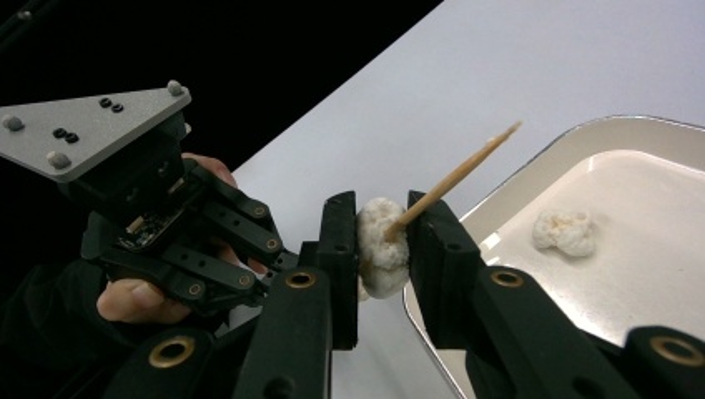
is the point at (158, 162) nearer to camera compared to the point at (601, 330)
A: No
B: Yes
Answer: A
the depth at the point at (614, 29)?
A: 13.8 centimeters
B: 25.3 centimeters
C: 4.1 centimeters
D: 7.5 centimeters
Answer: B
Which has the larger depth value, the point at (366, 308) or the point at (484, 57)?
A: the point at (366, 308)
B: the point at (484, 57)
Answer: B
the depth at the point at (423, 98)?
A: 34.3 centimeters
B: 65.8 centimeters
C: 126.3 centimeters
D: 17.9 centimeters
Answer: A
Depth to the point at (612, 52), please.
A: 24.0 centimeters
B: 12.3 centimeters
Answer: A
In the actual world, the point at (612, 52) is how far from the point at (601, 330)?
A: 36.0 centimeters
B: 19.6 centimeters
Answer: B
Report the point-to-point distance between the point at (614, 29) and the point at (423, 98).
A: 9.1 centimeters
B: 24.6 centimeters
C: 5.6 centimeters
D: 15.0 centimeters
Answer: D
